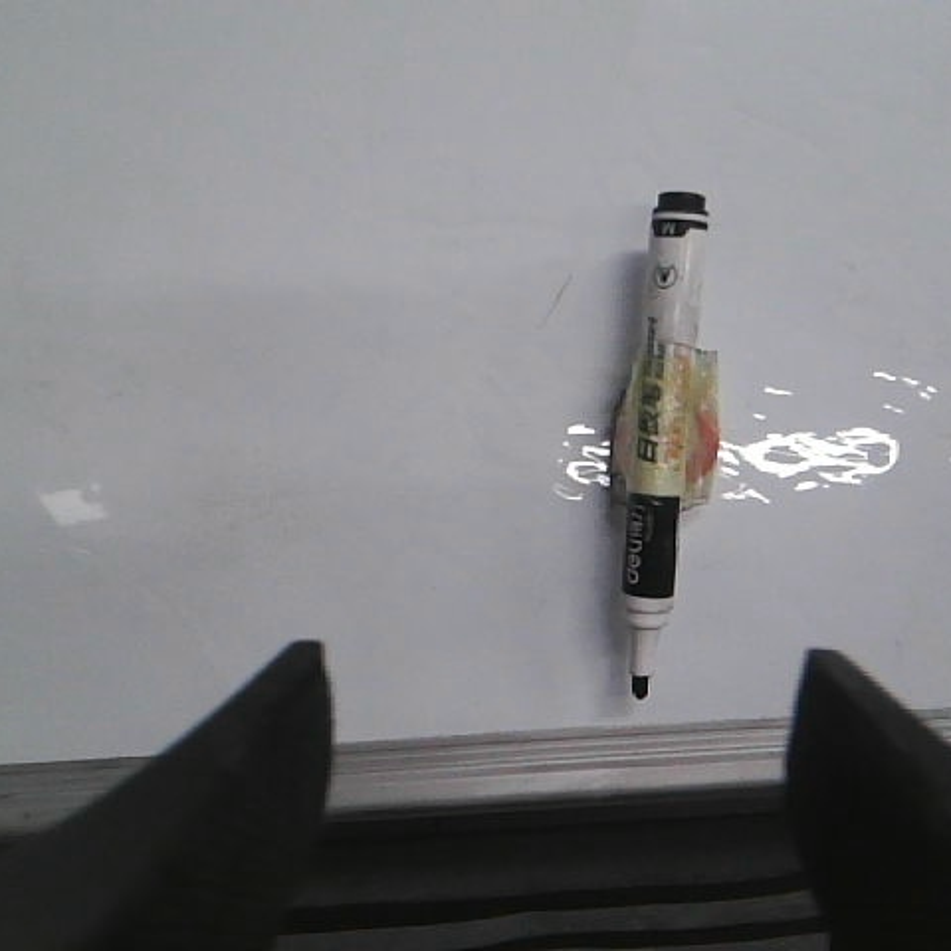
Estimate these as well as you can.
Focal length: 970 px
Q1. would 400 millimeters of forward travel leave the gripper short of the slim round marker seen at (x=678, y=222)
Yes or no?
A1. No.

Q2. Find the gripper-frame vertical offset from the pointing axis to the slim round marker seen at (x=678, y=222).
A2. 35 millimeters up.

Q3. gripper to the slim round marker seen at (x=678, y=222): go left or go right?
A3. Right.

